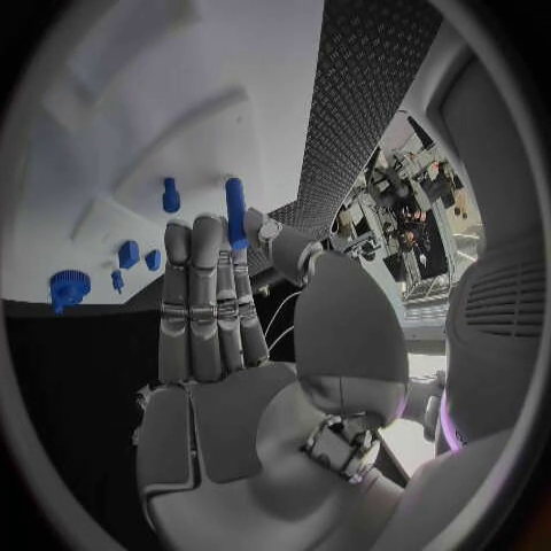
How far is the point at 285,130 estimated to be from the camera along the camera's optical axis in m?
0.109

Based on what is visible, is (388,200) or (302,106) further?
(388,200)

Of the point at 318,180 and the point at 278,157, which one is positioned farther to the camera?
the point at 318,180

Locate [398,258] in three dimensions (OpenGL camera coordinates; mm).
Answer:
(2427, 230, -2329)

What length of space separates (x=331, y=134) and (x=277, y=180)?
0.075 metres

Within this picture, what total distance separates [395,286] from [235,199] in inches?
139.65

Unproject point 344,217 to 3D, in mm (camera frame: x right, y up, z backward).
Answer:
(690, 422, -1308)

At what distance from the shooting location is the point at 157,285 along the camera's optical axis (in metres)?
0.277

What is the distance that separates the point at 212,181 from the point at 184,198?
0.029 metres

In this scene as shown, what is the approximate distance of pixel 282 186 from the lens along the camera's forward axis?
0.613 ft

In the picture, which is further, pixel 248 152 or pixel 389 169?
pixel 389 169

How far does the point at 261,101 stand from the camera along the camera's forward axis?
0.080m

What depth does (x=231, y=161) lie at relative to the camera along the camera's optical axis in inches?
4.45

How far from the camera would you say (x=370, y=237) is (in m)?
1.147

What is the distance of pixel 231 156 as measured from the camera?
0.109 metres

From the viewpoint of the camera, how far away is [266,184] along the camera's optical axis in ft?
0.554

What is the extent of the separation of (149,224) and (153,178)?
0.174 ft

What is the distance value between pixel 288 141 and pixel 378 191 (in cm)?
252.3

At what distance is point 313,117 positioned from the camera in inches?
4.25

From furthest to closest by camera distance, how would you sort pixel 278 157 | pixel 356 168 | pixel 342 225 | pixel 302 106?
pixel 342 225 > pixel 356 168 > pixel 278 157 > pixel 302 106

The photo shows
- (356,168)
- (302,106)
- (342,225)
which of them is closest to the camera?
(302,106)

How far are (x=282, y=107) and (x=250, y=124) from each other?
27 millimetres

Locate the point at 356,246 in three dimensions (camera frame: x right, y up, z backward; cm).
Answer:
(75.9, 19.8, -124.1)
